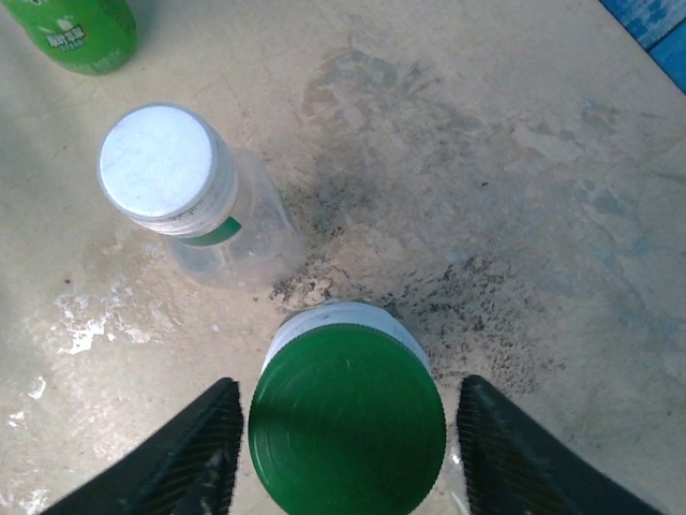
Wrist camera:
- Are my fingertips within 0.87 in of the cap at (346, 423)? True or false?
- true
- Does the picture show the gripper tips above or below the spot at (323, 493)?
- The gripper tips appear above the spot at (323, 493) in the picture.
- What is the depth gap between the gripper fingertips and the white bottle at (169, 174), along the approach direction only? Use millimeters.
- Estimated 57 mm.
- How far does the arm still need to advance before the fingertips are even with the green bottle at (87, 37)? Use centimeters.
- Looks like 23.7 cm.
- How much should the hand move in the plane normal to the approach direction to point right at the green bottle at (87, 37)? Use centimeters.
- To center the green bottle at (87, 37) on the tool axis, the gripper moves 17.3 cm to the left and 7.3 cm up.
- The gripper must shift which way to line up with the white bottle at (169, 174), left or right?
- Hmm, left.
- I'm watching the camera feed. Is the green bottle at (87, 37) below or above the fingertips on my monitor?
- The green bottle at (87, 37) appears above the fingertips in the photo.
